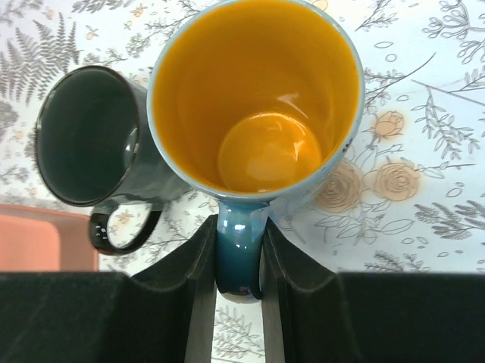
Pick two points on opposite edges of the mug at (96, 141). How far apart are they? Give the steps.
True size ≈ 12.5 cm
Edge pixels: (66, 75), (143, 243)
Size in the image = √((143 - 66)² + (243 - 75)²) = 185 px
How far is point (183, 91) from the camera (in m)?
0.138
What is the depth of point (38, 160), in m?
0.199
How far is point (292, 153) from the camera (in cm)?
16.1
